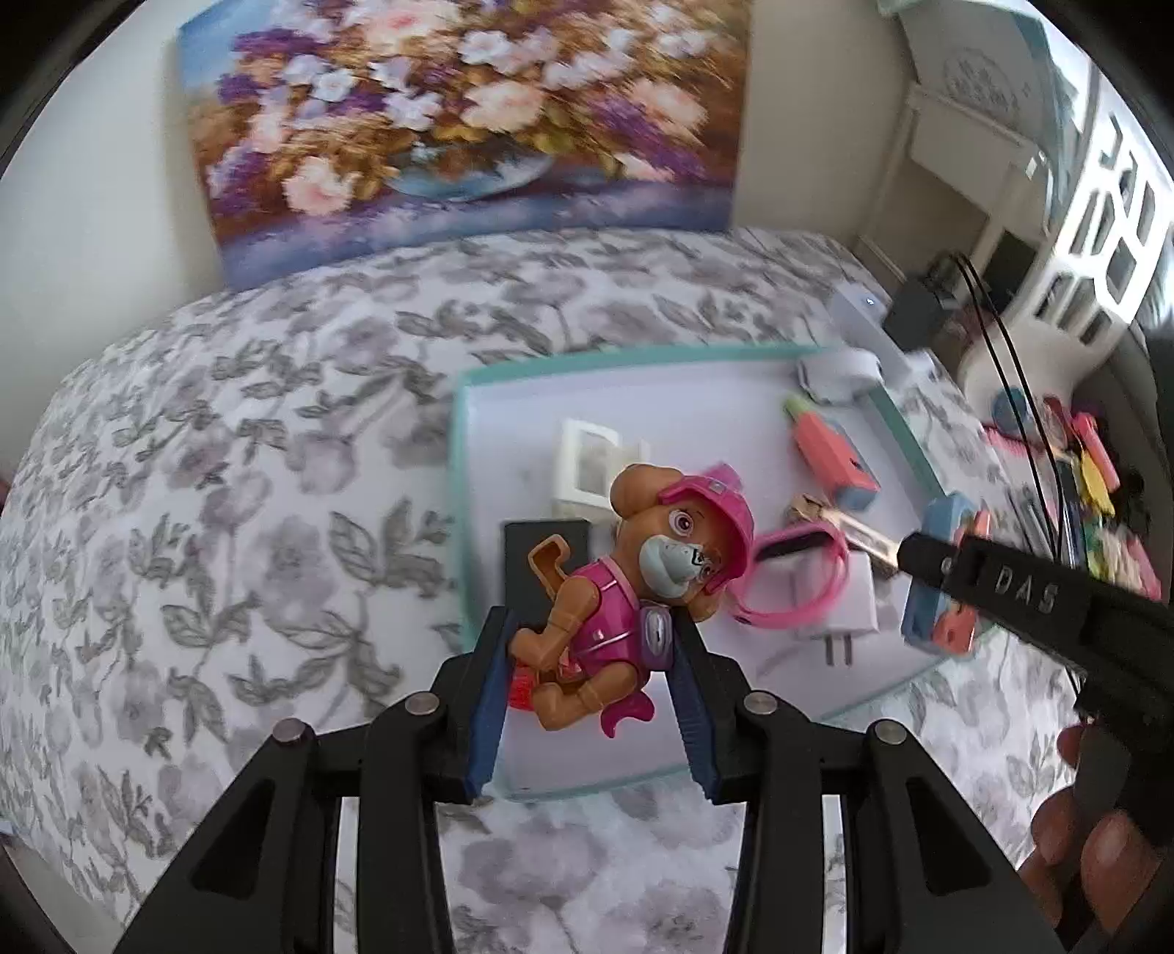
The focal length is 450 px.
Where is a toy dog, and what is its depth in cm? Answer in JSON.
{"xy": [687, 531], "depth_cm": 11.3}
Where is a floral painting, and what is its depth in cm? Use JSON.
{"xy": [601, 130], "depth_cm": 33.0}
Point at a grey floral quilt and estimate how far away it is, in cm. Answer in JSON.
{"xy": [226, 521], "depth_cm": 23.5}
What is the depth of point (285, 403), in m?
0.29
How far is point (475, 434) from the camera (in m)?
0.27
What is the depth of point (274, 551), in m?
0.23
